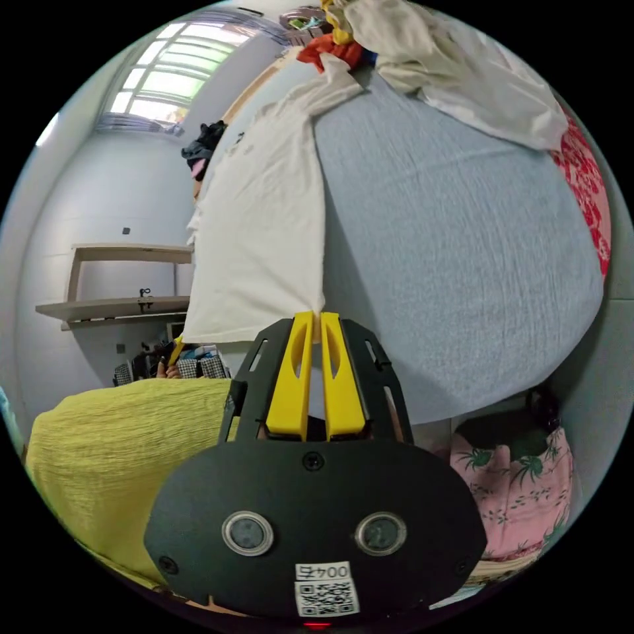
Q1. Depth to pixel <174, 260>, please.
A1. Approximately 94.9 in.

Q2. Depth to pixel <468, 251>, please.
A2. Approximately 6.5 in.

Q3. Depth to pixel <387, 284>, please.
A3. Approximately 9.2 in.

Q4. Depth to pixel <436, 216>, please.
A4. Approximately 7.2 in.

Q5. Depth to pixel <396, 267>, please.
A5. Approximately 8.8 in.

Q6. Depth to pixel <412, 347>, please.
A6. Approximately 8.6 in.

